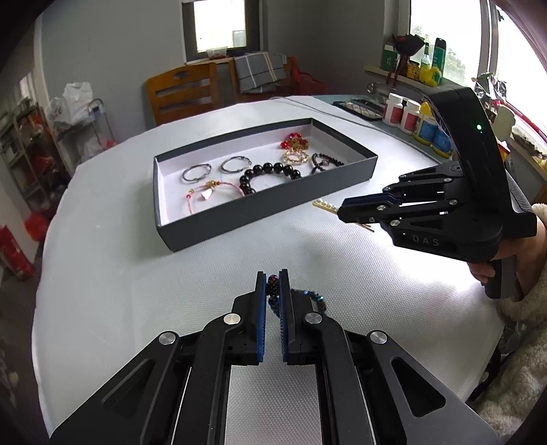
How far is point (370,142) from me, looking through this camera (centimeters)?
Its depth is about 39.2cm.
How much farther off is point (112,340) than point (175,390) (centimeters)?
It's 8.9cm deeper.
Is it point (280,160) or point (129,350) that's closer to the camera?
Looks like point (129,350).
